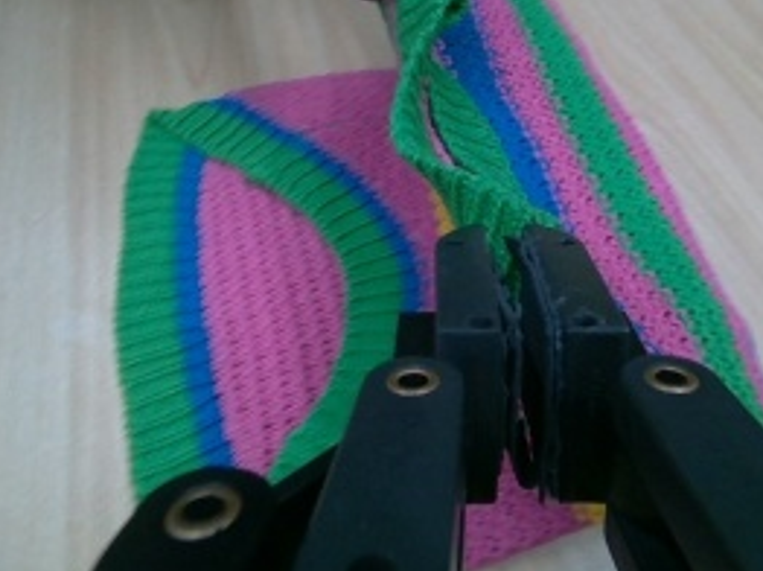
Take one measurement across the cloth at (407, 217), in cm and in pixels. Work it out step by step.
Actual size ~ 17.9 cm
Endpoints: (124, 242), (672, 195)
Apparent size = sqrt((672 - 124)**2 + (242 - 195)**2) = 550 px
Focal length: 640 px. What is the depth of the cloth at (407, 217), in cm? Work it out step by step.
Distance = focal length * actual size / apparent size = 640 * 17.9 / 550 = 20.8 cm
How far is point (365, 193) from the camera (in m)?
0.204
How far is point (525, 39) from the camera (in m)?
0.257
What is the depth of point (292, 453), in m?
0.157
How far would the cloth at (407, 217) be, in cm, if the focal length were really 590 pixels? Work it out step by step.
Distance = focal length * actual size / apparent size = 590 * 17.9 / 550 = 19.2 cm
